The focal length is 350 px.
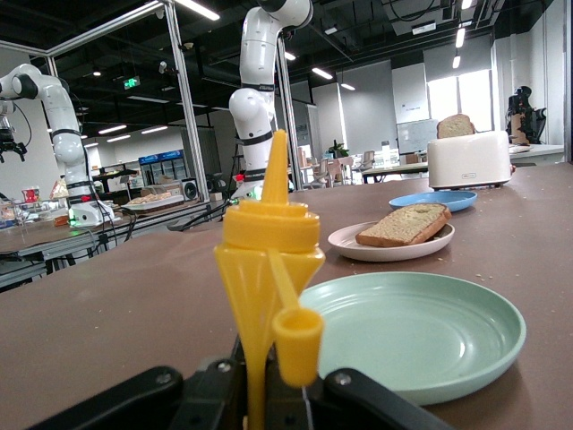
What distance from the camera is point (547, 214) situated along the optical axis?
619 millimetres

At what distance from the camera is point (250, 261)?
12.5 centimetres

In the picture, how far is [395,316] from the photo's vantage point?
12.66 inches

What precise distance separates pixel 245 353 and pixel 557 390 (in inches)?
8.25

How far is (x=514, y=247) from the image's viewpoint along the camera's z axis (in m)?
0.473

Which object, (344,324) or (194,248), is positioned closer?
(344,324)

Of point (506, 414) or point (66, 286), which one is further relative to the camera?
point (66, 286)

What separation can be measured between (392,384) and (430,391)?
0.042 m

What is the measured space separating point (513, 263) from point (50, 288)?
0.728 m

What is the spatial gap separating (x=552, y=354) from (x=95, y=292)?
0.587 metres

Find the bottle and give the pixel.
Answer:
(269, 260)

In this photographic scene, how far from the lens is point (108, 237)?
5.067ft

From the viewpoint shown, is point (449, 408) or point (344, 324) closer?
point (449, 408)

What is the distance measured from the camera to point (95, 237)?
1.489m

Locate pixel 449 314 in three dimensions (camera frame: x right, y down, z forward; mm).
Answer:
(143, 87, 307)

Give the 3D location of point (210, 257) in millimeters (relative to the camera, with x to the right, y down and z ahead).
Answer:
(-151, 79, 668)

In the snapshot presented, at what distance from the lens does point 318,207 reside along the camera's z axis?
112.2cm

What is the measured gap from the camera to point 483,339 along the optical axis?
26.1 cm
